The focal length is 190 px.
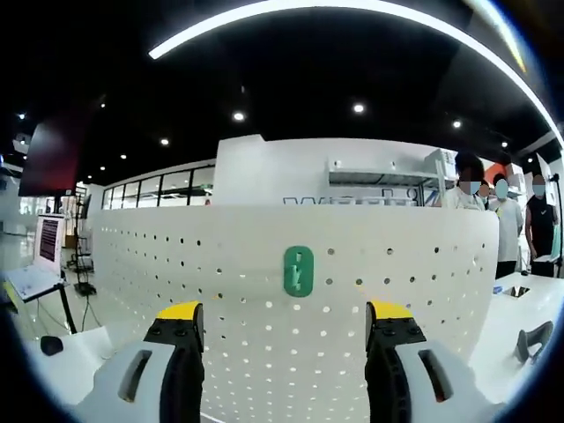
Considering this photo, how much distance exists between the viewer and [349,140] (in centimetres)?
258.0

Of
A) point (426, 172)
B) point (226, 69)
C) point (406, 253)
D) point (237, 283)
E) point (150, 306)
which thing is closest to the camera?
point (406, 253)

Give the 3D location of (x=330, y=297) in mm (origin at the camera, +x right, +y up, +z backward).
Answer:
(38, -68, -146)

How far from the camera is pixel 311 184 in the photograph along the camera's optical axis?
2614mm

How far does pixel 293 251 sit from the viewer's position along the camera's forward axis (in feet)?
0.509

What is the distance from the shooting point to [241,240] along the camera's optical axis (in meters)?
0.167

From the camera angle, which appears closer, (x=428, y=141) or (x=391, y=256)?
(x=391, y=256)

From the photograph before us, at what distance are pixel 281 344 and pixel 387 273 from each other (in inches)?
4.66

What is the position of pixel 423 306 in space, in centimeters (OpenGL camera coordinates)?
(13.1, -8.3, -12.5)

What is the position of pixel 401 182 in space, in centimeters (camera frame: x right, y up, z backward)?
(159.7, 48.5, -217.2)

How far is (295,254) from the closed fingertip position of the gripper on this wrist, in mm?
37

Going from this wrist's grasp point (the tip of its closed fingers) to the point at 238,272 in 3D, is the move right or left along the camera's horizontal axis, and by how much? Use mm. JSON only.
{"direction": "left", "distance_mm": 55}

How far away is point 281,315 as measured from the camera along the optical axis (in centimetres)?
15.4

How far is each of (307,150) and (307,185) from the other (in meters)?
0.565

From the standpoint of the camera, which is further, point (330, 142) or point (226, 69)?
point (330, 142)

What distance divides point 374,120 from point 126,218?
3017mm

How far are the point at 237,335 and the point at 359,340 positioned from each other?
0.122 meters

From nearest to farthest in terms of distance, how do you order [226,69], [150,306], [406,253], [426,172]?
1. [406,253]
2. [150,306]
3. [226,69]
4. [426,172]

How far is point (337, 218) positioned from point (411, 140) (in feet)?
10.869

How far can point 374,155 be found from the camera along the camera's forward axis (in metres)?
2.482

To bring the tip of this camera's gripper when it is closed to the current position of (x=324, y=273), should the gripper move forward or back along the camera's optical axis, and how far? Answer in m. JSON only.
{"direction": "forward", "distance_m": 0.021}

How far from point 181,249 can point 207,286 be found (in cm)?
5.1

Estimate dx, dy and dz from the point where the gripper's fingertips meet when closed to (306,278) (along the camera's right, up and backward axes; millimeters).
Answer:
(7, 5, -24)

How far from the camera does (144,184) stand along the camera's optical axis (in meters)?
4.047

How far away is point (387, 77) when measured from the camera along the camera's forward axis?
4.892 ft

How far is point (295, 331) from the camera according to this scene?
0.491 feet

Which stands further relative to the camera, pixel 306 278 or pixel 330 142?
pixel 330 142
